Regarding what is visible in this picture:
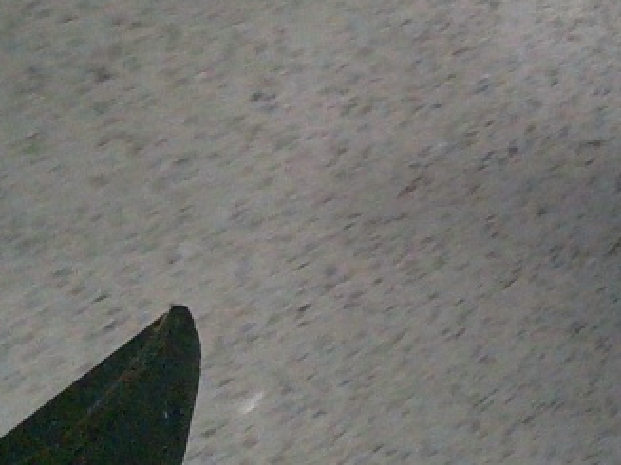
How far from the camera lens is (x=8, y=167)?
0.708ft

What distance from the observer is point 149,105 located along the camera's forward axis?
0.22 m

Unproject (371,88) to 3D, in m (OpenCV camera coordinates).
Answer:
(0.019, -0.044, 0.229)

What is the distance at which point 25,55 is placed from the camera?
217 millimetres

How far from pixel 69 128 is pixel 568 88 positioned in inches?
5.99

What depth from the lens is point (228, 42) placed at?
224 millimetres

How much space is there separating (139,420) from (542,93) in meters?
0.19

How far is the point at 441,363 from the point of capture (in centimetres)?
23.0

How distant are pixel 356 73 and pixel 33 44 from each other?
0.294 feet

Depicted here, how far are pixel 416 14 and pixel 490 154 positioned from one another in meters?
0.05

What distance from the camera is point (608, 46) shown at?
0.24 m

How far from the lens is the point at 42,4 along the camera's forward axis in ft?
0.71

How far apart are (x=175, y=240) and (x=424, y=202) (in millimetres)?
73

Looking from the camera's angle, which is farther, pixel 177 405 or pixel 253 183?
pixel 253 183

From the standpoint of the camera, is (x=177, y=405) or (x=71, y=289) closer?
(x=177, y=405)

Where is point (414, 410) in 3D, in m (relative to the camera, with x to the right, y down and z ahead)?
(0.032, 0.053, 0.229)

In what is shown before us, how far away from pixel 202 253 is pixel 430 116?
79 mm

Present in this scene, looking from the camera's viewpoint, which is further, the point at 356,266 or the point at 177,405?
the point at 356,266

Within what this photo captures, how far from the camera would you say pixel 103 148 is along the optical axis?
219 millimetres

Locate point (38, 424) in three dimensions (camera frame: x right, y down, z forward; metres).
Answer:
(-0.027, 0.019, 0.083)

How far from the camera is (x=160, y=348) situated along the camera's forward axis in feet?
0.31
